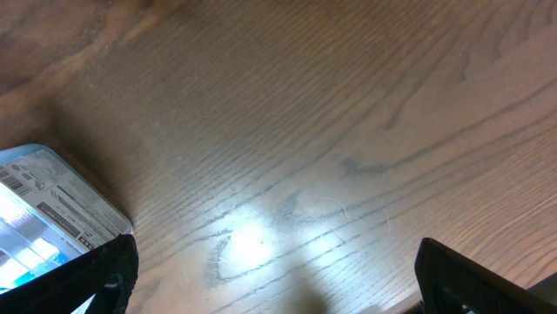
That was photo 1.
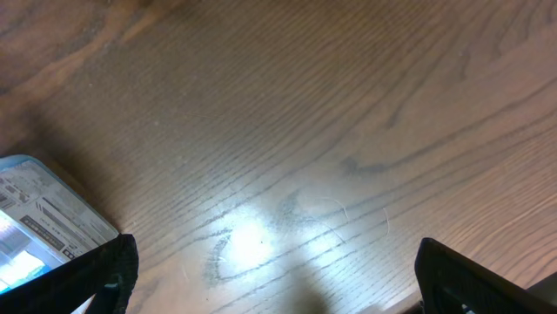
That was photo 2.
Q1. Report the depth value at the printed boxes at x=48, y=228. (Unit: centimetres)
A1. 19 cm

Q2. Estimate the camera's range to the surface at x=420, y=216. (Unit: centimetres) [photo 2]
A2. 28 cm

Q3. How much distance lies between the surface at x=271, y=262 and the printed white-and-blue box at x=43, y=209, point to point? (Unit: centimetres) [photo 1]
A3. 19 cm

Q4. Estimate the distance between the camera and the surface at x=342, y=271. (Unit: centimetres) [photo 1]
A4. 29 cm

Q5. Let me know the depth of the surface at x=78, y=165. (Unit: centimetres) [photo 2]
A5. 23 cm

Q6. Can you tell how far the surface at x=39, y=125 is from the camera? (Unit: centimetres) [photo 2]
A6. 22 cm

